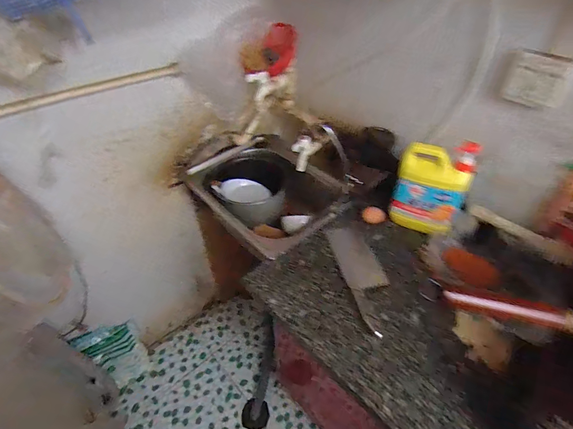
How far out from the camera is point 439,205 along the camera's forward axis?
77.8 centimetres

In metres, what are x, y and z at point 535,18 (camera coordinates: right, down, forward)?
(0.427, -0.336, 0.576)

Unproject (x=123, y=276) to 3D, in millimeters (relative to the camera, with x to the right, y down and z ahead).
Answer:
(-566, 216, 1169)

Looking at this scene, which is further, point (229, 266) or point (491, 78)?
point (229, 266)

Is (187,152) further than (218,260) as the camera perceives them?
No

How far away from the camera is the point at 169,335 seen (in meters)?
1.430

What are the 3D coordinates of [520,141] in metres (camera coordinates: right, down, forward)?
(0.480, -0.150, 0.689)

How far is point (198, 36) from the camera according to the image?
84.0cm

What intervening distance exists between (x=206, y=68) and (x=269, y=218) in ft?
1.503

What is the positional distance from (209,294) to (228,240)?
0.280 meters

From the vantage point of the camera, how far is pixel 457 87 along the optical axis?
0.727 meters

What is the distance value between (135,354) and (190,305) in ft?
0.888

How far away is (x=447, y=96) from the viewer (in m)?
0.752

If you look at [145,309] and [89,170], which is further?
[145,309]

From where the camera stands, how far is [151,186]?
1012 millimetres

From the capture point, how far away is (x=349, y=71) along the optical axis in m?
0.877

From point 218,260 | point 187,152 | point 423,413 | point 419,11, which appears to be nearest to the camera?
point 423,413

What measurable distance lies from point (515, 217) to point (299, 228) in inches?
20.85

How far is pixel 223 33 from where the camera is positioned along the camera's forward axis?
85.7 centimetres

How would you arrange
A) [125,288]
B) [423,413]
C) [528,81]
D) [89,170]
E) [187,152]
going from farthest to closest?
[125,288] → [187,152] → [89,170] → [528,81] → [423,413]

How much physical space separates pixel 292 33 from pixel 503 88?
51.4 centimetres

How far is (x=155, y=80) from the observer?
2.797ft

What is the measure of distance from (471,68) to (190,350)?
1.369 meters
